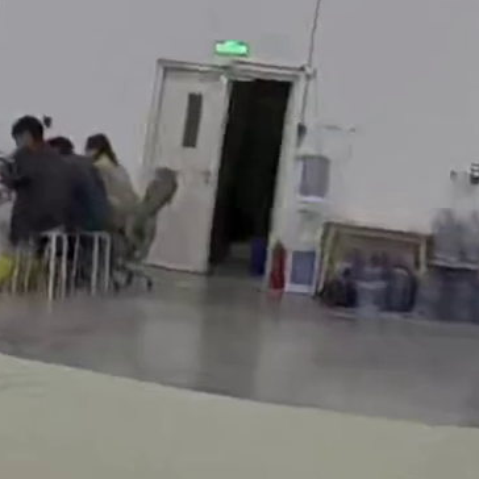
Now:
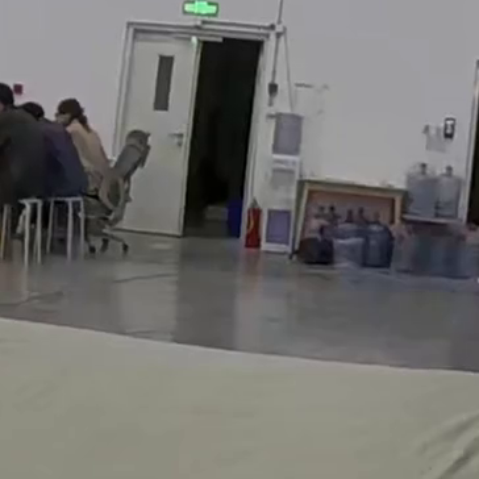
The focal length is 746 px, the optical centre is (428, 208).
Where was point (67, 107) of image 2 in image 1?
[96, 142]
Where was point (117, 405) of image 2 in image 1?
[144, 458]
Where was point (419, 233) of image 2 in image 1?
[443, 278]
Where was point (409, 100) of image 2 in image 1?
[437, 145]
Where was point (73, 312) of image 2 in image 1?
[96, 348]
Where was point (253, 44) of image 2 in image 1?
[282, 85]
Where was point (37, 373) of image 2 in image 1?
[64, 420]
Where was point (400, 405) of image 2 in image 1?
[425, 465]
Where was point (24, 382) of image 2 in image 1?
[51, 430]
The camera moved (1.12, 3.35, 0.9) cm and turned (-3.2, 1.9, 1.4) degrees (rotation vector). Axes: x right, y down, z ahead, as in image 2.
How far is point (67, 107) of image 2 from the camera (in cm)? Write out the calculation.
Same point in image 1: (96, 142)
Lens distortion: too large to triangulate
Estimated depth ~ 553.0 cm
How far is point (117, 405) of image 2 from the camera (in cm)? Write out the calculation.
Same point in image 1: (144, 458)
Lens distortion: too large to triangulate
Estimated depth ~ 101.2 cm
